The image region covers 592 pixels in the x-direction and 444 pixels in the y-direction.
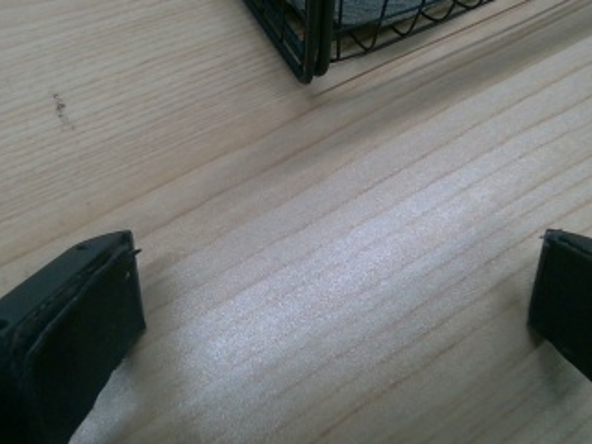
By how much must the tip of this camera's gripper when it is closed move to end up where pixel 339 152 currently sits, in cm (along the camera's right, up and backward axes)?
(0.4, 2.8, -0.2)

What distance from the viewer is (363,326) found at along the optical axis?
96mm

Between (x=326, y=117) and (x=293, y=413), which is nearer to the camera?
(x=293, y=413)

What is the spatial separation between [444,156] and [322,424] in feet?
0.257

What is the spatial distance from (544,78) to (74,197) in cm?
14.6

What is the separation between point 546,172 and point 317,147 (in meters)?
0.065

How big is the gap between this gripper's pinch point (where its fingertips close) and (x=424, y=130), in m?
0.046

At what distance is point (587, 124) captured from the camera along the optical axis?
4.71 inches

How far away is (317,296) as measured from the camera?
0.326ft

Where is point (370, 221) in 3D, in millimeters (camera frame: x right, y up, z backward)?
(20, 0, -107)

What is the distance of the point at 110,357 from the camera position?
7.3cm

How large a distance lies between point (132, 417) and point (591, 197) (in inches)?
5.10

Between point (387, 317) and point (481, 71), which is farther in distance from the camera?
point (481, 71)

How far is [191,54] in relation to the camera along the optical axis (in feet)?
0.429

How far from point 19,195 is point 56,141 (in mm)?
19

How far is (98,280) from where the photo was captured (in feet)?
0.225

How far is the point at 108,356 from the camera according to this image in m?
0.073

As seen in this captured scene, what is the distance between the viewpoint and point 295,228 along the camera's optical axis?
106 millimetres

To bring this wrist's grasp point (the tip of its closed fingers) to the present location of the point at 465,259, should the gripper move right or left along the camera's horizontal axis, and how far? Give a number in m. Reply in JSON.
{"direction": "right", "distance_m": 0.035}

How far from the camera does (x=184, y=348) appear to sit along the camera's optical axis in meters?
0.094

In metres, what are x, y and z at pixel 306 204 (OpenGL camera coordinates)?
(0.003, 0.005, -0.109)

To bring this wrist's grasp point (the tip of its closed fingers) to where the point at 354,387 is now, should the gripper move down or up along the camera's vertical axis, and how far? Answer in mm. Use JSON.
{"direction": "down", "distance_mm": 30}

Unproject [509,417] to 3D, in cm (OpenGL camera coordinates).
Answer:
(4.7, -4.3, -8.8)

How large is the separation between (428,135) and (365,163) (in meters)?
0.021
